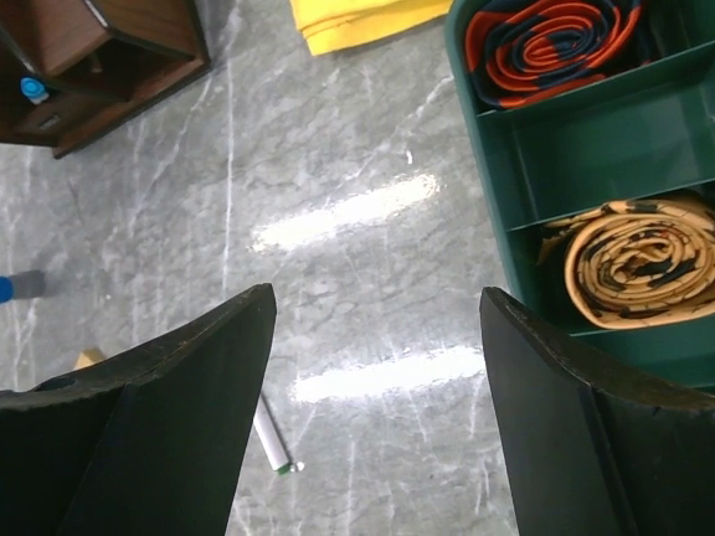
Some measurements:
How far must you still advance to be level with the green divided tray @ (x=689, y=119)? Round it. Approximately 15 cm.
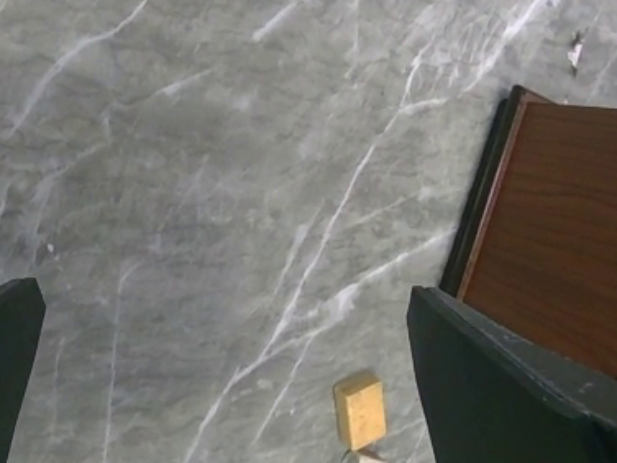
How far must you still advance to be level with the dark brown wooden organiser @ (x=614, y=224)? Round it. Approximately 9 cm.
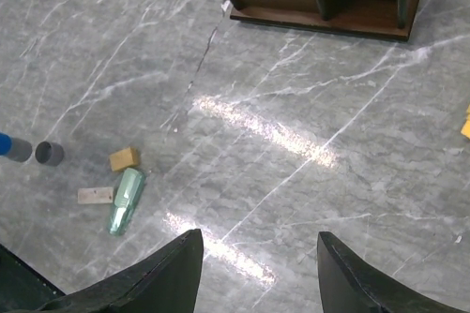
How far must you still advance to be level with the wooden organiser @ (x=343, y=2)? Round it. Approximately 31 cm.
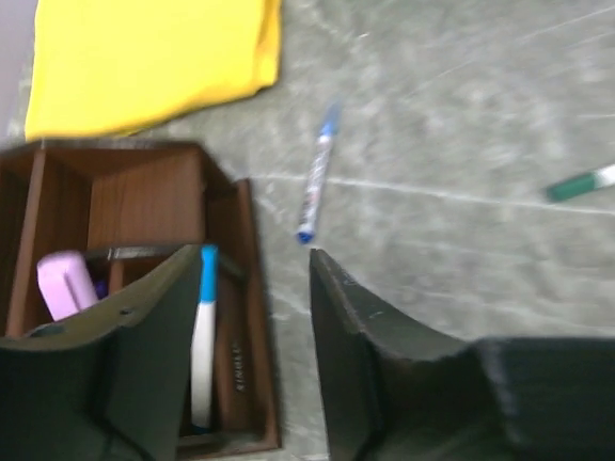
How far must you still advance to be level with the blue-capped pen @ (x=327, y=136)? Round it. Approximately 19 cm.
